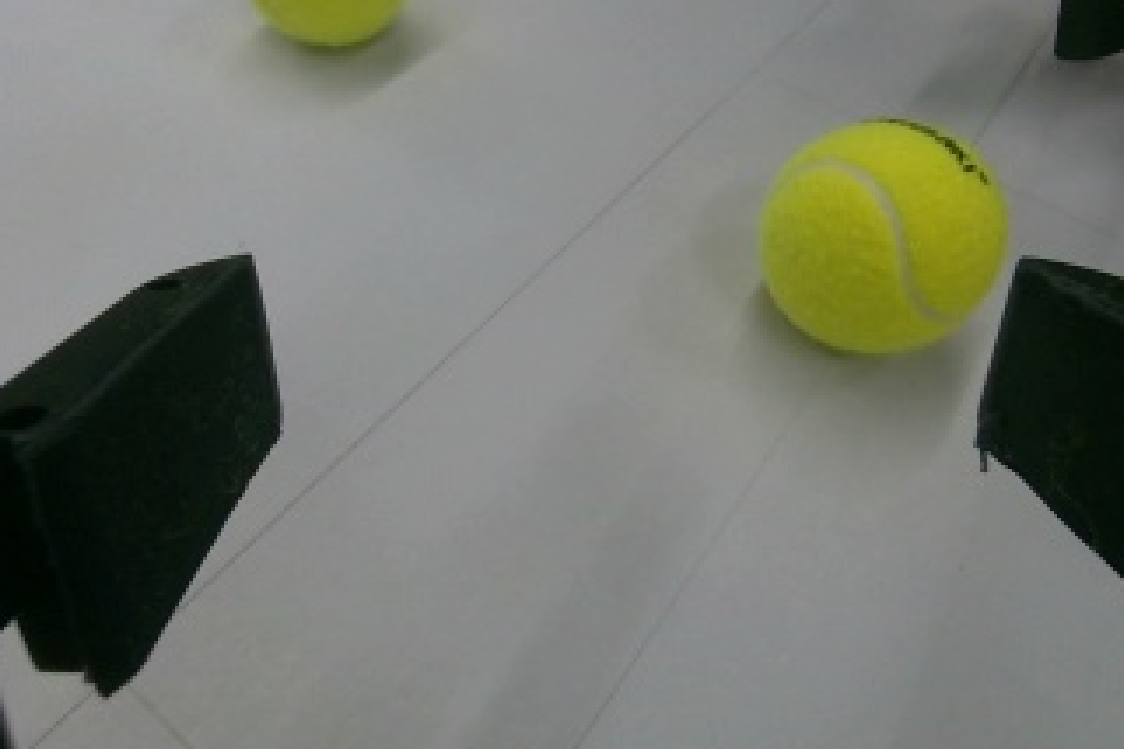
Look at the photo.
> Would the tennis ball near x=884, y=211 go between two walls 4 inches apart? Write 1 for yes and 0 for no.
1
> Camera-to-tennis ball near x=884, y=211 range?
approximately 7.5 inches
